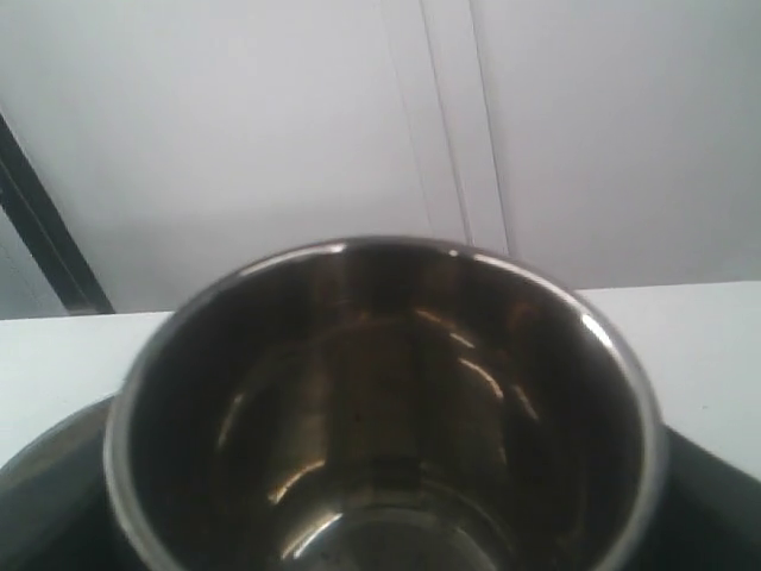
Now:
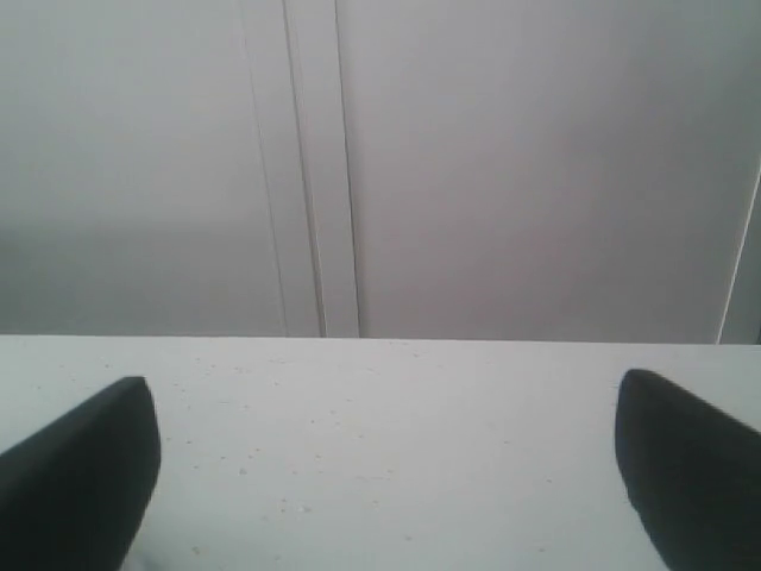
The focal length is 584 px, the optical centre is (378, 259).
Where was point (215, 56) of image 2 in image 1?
[358, 49]
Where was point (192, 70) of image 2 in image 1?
[339, 65]
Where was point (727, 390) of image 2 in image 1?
out of view
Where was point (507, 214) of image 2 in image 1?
[659, 152]
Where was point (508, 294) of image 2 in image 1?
[668, 232]
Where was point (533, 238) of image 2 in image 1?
[690, 172]
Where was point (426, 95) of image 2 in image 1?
[561, 47]
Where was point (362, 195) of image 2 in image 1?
[505, 154]
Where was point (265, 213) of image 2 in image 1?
[417, 184]
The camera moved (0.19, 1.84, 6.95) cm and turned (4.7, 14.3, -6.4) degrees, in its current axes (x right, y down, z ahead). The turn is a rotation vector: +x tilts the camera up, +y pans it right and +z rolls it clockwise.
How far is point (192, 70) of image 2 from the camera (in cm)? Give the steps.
In image 1: (339, 65)
Lens distortion: small
Corrected for the turn = (339, 65) rotated by (-4.7, -14.3, 6.4) degrees = (210, 98)
Shift in y = 98 - 70 = 28 px
Pixels from centre = 98 - 259 = -161 px
Depth = (focal length * move down - pixels from centre * move ahead) / shift = (584 * 1.84 - (-161) * 6.95) / 28 = (1074.56 - (-1118.95)) / 28 = 2193.51 / 28 = 78.3 cm
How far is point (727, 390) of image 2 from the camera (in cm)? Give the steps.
In image 1: out of view, so can't triangulate
Depth by eye ≈ 37.1 cm
